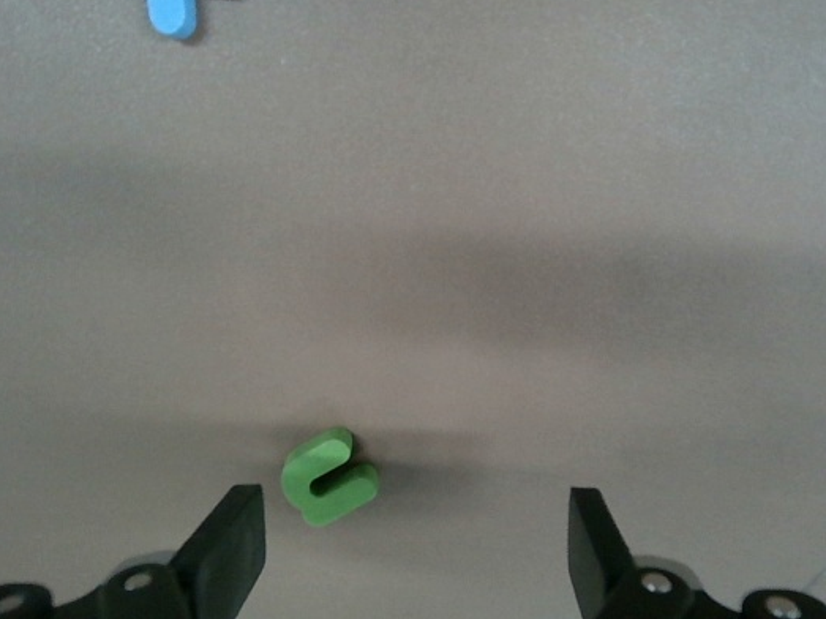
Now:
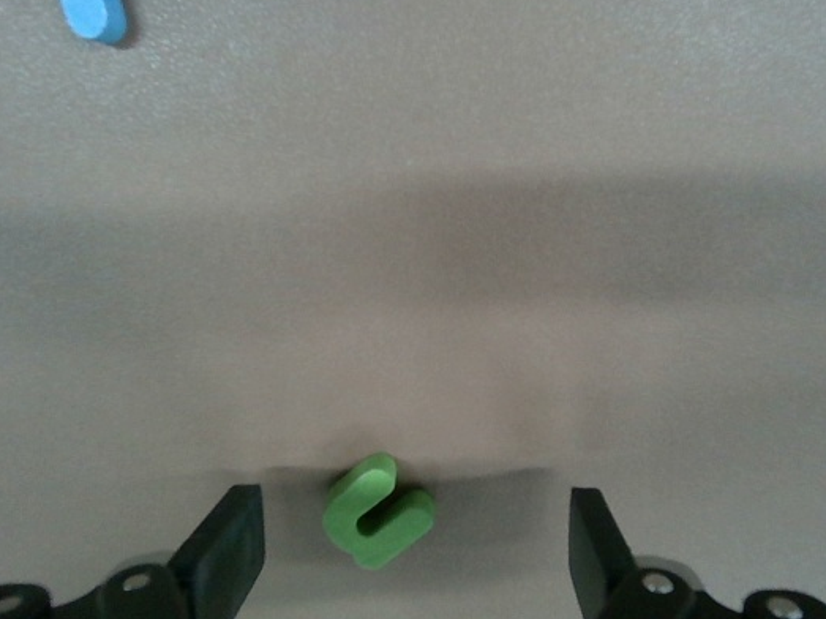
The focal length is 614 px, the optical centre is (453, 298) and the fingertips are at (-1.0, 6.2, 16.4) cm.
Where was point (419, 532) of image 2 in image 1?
[364, 499]
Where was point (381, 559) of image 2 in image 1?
[327, 518]
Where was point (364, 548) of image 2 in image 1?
[312, 506]
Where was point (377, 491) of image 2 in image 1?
[333, 458]
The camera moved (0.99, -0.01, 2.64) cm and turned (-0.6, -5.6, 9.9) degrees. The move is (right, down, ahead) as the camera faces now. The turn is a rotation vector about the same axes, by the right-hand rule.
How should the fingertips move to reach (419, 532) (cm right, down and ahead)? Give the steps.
Same point in image 1: (364, 499)
Lens distortion: small
Without the rotation = (364, 499) rotated by (0.6, 5.6, -9.9) degrees = (459, 498)
Disparity in x = 459 − 419 = 40 px
Pixels from centre = 459 − 453 = 6 px
Depth = (focal length × move right − pixels from centre × move ahead) ÷ disparity = (614 × 0.99 − 6 × 2.64) ÷ 40 = (607.86 − 15.84) ÷ 40 = 592.02 ÷ 40 = 14.8 cm
Right of the camera = (x − centre x) × depth ÷ focal length = (419 − 453) × 14.8 ÷ 614 = -0.8 cm
Down from the camera = (y − centre y) × depth ÷ focal length = (532 − 298) × 14.8 ÷ 614 = 5.6 cm
From the fingertips = (right, down, depth) − fingertips = (-0.8, 5.6, 14.8) − (-1.0, 6.2, 16.4) = (0.2, -0.6, -1.6) cm
Would the fingertips close on that exact spot? yes
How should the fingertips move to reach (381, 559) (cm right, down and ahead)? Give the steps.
Same point in image 1: (327, 518)
Lens distortion: small
Without the rotation = (327, 518) rotated by (0.6, 5.6, -9.9) degrees = (427, 521)
Disparity in x = 427 − 381 = 46 px
Pixels from centre = 427 − 453 = -26 px
Depth = (focal length × move right − pixels from centre × move ahead) ÷ disparity = (614 × 0.99 − (-26) × 2.64) ÷ 46 = (607.86 − (-68.64)) ÷ 46 = 676.5 ÷ 46 = 14.7 cm
Right of the camera = (x − centre x) × depth ÷ focal length = (381 − 453) × 14.7 ÷ 614 = -1.7 cm
Down from the camera = (y − centre y) × depth ÷ focal length = (559 − 298) × 14.7 ÷ 614 = 6.2 cm
From the fingertips = (right, down, depth) − fingertips = (-1.7, 6.2, 14.7) − (-1.0, 6.2, 16.4) = (-0.7, 0.0, -1.7) cm
Would the fingertips close on that exact spot? yes
